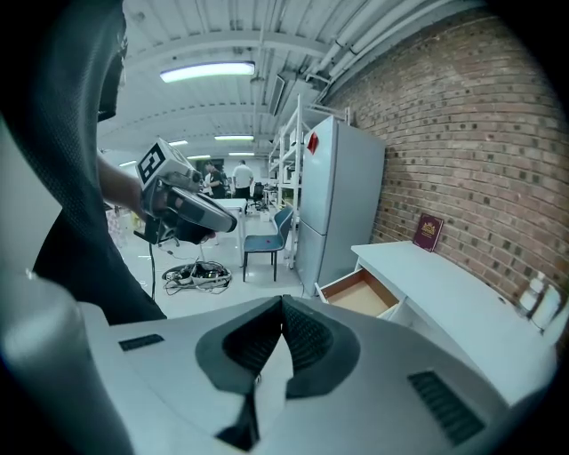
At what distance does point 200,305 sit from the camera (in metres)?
0.99

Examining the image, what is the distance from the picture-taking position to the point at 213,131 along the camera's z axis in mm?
3201

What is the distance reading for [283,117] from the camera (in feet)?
8.04

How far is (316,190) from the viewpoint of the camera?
101.4cm

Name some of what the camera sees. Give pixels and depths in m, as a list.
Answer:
- drawer (361,291): 0.656 m

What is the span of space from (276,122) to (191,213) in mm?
4023

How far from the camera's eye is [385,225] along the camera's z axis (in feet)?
3.29

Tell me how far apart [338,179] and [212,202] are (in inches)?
34.08

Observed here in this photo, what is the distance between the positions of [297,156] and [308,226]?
0.71 metres

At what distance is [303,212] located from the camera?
1.29 m

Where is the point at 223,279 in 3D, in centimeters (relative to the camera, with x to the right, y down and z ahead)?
(-63.0, 53.6, 129.0)

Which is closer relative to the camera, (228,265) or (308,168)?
(308,168)

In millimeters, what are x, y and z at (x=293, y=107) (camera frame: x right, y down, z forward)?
(198, -2325, 2028)

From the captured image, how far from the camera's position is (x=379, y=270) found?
1.586 ft

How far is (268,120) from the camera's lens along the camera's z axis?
2940 millimetres

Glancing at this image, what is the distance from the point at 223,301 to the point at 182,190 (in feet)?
4.03

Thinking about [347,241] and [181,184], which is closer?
[181,184]

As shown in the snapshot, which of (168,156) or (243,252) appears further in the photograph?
(243,252)
